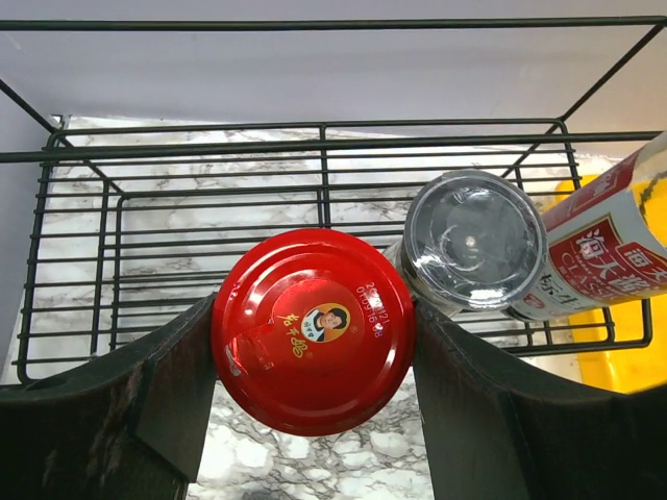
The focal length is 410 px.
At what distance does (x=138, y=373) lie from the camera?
0.080 metres

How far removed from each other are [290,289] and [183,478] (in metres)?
0.056

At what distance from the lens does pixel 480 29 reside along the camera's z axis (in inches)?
13.52

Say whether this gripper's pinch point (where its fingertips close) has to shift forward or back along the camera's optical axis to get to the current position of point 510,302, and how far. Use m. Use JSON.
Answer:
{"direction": "forward", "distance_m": 0.019}

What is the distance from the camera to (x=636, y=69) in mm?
361

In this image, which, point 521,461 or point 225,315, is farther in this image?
point 225,315

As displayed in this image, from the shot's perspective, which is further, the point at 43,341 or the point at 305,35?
the point at 43,341

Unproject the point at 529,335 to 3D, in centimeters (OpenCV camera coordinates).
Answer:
(20.4, 8.5, 42.6)

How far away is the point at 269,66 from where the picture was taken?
1.301 feet

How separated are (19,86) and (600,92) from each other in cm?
60.4

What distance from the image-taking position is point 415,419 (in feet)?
1.355

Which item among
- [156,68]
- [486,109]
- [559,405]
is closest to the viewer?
[559,405]

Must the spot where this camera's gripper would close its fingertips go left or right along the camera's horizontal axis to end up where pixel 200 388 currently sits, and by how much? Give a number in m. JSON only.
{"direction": "left", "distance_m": 0.031}

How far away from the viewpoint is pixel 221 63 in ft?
1.296

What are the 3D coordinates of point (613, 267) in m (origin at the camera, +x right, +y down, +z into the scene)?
(0.123, 0.005, 0.180)

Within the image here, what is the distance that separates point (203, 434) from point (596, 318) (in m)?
0.397

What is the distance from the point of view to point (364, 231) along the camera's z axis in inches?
18.05

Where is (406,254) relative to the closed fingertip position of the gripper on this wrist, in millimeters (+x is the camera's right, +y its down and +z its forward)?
(36, -19, 23)

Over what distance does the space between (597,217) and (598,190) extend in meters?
0.013

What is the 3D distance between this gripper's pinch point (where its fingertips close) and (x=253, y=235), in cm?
31.4

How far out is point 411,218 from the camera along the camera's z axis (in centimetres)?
17.6

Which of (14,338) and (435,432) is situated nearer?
(435,432)

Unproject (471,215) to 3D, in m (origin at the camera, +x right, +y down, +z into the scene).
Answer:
(0.059, -0.017, 0.177)

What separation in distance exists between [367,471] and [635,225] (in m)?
0.339

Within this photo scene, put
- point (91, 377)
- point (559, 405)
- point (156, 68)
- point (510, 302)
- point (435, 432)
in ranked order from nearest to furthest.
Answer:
point (559, 405) < point (91, 377) < point (435, 432) < point (510, 302) < point (156, 68)

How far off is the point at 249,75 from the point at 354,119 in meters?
0.127

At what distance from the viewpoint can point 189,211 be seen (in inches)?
17.79
